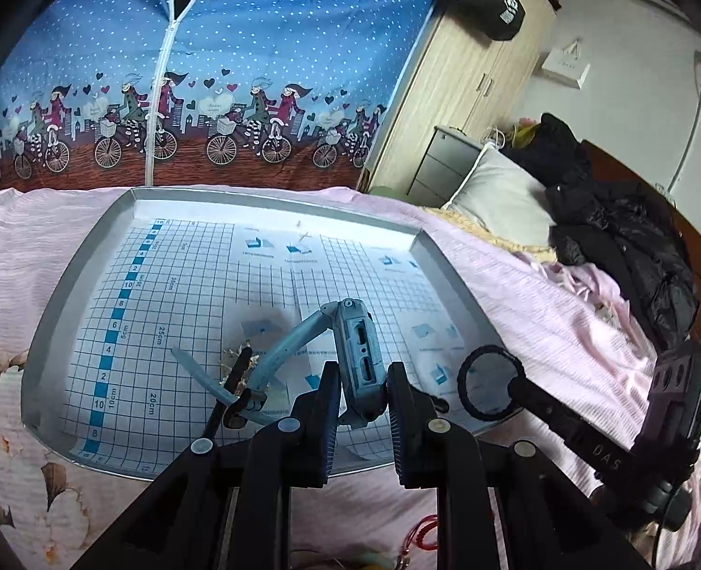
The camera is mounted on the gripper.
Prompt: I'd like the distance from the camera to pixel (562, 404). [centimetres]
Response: 13.9

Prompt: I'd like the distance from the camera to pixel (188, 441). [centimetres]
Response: 12.4

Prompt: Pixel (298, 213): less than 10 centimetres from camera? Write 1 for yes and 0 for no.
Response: 0

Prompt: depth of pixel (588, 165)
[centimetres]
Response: 74.1

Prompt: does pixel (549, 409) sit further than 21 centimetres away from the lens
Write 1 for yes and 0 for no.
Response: 0

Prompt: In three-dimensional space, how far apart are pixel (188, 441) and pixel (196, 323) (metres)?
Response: 0.084

